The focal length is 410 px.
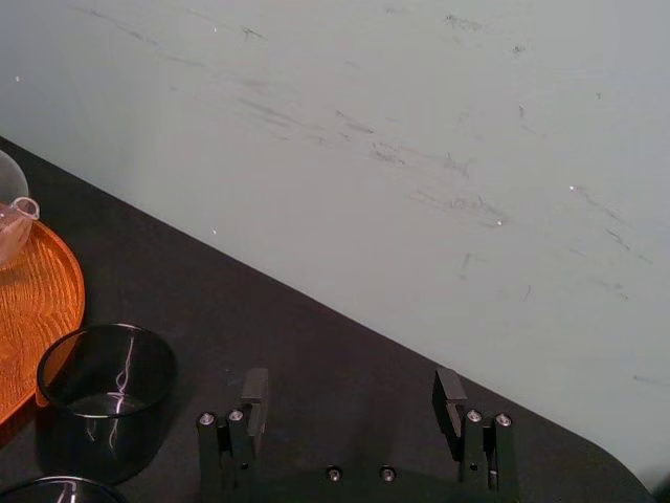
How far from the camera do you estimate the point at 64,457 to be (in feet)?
0.665

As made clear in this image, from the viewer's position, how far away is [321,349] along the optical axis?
0.376m

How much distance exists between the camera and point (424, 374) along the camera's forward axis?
40.0 cm

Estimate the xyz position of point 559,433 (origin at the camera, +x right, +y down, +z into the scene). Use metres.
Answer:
(0.212, 0.168, 0.391)

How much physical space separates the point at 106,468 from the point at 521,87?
1.243ft

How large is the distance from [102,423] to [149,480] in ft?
0.194

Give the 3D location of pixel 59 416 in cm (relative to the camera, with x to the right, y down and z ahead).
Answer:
(-13.1, 7.5, 19.2)

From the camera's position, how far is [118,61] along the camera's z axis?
0.429 meters

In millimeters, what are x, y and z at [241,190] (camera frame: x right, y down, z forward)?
(-101, -71, 434)

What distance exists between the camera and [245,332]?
359 millimetres

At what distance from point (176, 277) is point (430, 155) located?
0.262 meters

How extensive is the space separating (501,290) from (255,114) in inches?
11.45

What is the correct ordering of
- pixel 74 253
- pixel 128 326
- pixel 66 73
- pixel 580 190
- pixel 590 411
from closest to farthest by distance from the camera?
pixel 128 326 → pixel 580 190 → pixel 74 253 → pixel 590 411 → pixel 66 73

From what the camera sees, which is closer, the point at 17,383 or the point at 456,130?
the point at 17,383

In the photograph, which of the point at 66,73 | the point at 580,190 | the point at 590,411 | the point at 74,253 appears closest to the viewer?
the point at 580,190

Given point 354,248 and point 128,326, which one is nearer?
point 128,326

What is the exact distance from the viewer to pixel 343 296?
44.0 cm

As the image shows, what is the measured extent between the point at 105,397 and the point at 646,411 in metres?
0.460

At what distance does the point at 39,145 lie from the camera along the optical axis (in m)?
0.500

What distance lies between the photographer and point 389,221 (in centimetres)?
39.8

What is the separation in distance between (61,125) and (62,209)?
12.6 centimetres

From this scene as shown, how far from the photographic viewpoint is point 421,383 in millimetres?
387

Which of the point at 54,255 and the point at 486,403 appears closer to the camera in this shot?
the point at 54,255
